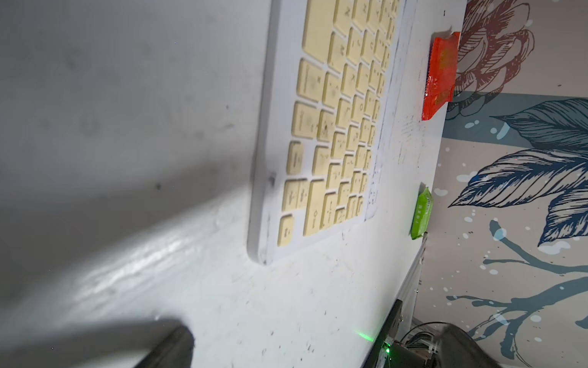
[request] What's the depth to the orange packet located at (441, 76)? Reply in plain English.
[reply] Somewhere near 300 millimeters.
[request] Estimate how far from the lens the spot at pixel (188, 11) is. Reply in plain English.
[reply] 76 millimeters or so.
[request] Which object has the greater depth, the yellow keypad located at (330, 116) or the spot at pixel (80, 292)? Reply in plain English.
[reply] The yellow keypad located at (330, 116), by depth.
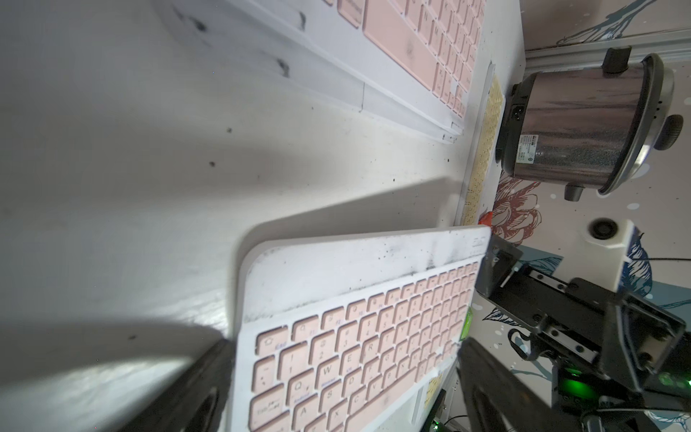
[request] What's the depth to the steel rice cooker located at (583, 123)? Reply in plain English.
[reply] Somewhere near 376 millimeters.
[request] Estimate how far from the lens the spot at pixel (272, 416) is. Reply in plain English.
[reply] 105 millimeters or so.
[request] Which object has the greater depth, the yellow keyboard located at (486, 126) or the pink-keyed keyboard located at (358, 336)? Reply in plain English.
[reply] The yellow keyboard, by depth.
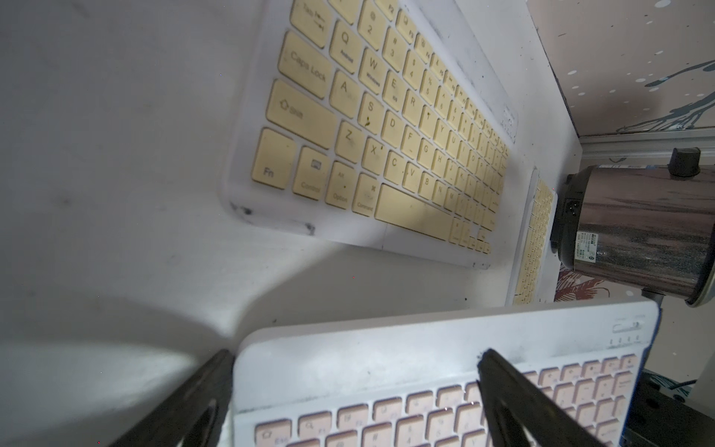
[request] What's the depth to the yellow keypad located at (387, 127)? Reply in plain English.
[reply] Somewhere near 130 millimeters.
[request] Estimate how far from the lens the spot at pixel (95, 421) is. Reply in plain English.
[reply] 72 millimeters or so.
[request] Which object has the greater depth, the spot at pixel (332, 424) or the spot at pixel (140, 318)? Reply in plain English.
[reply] The spot at pixel (332, 424), by depth.
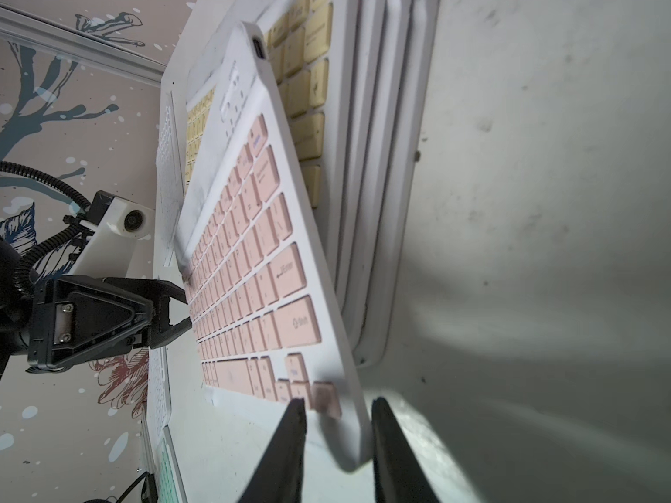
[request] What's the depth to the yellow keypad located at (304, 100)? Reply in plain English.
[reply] Somewhere near 110 millimeters.
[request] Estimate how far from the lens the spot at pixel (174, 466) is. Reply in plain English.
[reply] 392 millimeters or so.
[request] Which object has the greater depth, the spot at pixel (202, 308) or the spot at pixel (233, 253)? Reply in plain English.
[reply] The spot at pixel (202, 308), by depth.
